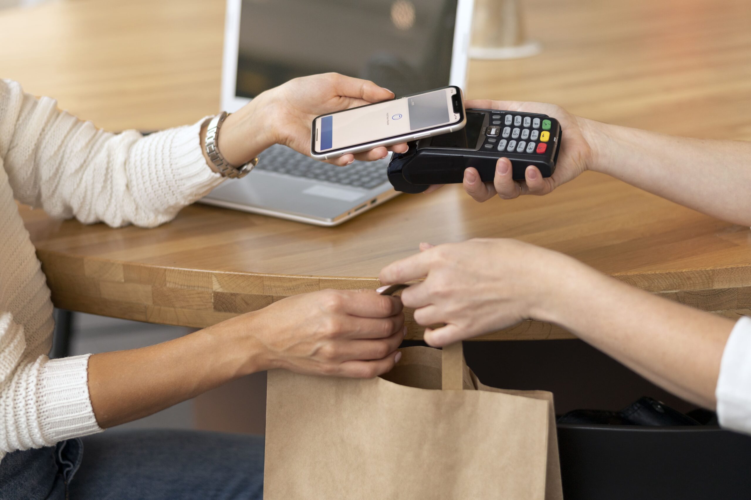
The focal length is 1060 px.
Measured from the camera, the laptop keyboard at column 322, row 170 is 116.4 cm away.
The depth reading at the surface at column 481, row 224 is 106.1 cm.
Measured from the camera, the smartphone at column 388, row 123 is 97.0 cm away.
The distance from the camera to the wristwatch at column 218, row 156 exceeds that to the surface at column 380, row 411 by 20.1 cm.
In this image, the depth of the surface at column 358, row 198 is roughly 110.0 cm.
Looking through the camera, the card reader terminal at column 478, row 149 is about 95.9 cm away.
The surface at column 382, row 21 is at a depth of 123.6 cm.
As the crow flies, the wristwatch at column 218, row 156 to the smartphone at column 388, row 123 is 20.2 cm.
